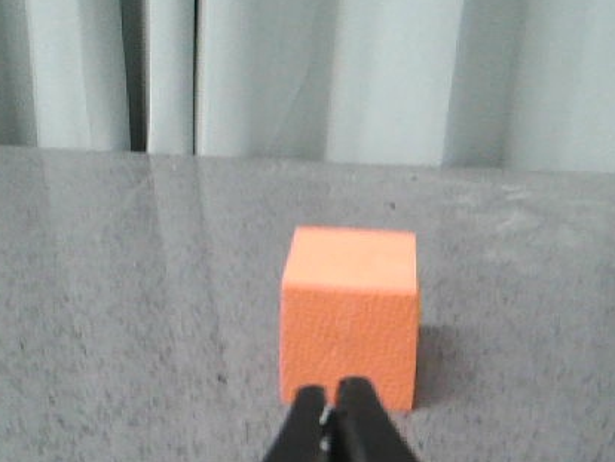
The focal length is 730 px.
<question>What distance separates the spot at pixel (183, 312) from the camera?</question>
<answer>approximately 0.404 m</answer>
<question>depth check: the spot at pixel (48, 55) vs the spot at pixel (517, 296), which is farther</question>
<answer>the spot at pixel (48, 55)</answer>
<question>Estimate how far from the lens the spot at pixel (586, 314) is.</question>
<answer>approximately 0.408 m</answer>
<question>What's the distance from my viewpoint to the spot at pixel (196, 49)?</question>
<answer>approximately 0.657 m</answer>
<question>How far away does the spot at pixel (138, 388) sit from the point where this was shot?</question>
<answer>approximately 0.336 m</answer>
